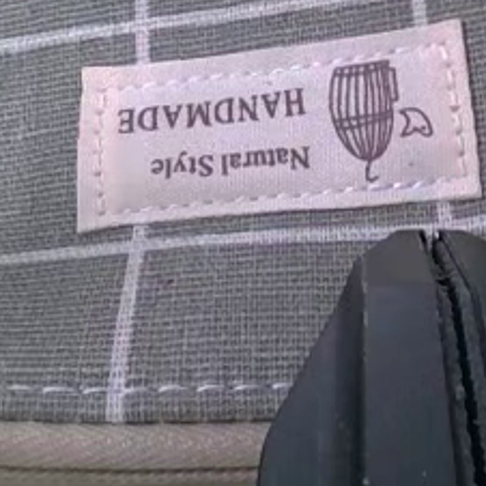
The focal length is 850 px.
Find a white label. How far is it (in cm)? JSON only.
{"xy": [280, 149], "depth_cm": 10.9}
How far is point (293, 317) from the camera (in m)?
0.100
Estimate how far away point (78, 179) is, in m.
0.113
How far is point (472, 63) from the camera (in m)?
0.106
